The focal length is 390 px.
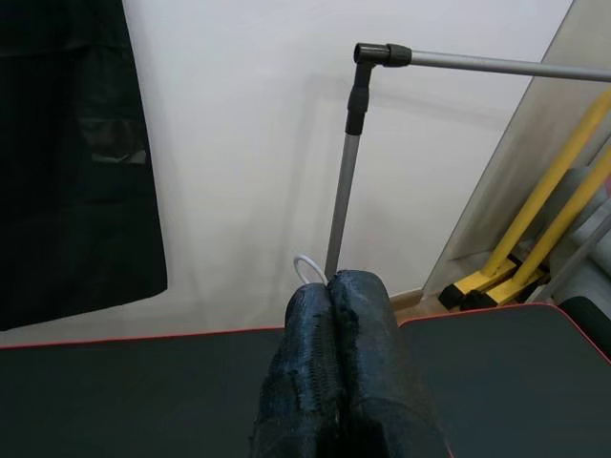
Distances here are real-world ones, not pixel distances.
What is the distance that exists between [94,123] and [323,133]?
0.358m

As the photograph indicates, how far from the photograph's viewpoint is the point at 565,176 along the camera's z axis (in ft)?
3.811

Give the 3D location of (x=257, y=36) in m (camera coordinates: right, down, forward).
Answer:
(-0.072, -0.261, 0.532)

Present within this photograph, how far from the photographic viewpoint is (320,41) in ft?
1.876

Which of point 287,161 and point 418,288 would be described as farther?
point 418,288

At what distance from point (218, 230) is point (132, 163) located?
0.760 ft

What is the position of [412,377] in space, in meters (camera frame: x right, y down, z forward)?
(0.018, 0.026, 0.067)

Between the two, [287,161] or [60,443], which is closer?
[60,443]

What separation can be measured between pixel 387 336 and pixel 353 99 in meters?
0.512

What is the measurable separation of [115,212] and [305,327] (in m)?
0.559

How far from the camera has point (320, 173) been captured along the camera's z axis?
741mm

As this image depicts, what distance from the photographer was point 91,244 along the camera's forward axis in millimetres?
571

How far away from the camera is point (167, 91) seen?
1.727 ft

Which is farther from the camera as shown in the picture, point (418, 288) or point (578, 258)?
point (418, 288)

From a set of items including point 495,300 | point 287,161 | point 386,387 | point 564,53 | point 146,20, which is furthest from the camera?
point 495,300

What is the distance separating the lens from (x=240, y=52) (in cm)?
53.7

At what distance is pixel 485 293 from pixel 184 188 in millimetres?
995

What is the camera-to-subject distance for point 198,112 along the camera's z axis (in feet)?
1.851

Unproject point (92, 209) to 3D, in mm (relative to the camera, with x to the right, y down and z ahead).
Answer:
(-306, -22, 540)

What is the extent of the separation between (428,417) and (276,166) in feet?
2.124

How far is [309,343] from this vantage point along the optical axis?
0.235 ft

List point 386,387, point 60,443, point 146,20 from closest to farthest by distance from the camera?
1. point 386,387
2. point 60,443
3. point 146,20

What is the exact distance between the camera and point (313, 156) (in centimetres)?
70.7
